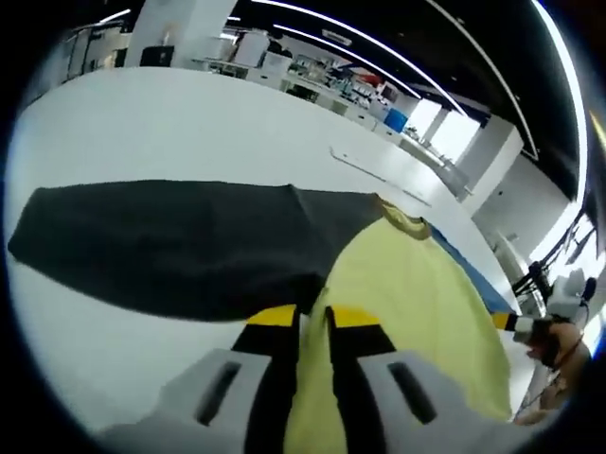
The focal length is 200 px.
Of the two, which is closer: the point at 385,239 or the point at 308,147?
the point at 385,239

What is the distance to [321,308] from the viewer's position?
0.132 meters

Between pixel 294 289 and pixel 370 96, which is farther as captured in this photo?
pixel 370 96

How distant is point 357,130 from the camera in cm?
72.5

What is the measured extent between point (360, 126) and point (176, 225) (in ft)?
2.971

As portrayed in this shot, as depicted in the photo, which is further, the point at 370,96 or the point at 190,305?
the point at 370,96

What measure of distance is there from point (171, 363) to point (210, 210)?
0.122m

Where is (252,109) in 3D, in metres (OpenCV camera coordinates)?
(-0.142, -0.270, 0.408)

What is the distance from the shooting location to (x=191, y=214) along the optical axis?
139 millimetres

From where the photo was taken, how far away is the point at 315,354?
105mm

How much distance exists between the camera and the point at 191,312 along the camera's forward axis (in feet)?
0.312

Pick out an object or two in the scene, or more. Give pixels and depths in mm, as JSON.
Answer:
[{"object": "white worktop", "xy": [189, 123], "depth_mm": 250}, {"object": "table", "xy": [170, 123], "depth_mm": 229}, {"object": "yellow garment", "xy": [417, 293], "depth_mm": 184}]

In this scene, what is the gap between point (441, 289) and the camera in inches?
8.22

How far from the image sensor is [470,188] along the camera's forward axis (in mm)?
3151

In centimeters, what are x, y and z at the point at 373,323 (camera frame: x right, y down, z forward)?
(3.2, 5.2, 9.0)

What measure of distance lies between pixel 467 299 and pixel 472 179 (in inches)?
172.77

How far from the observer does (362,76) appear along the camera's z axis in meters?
4.870

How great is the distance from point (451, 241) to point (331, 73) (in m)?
6.195
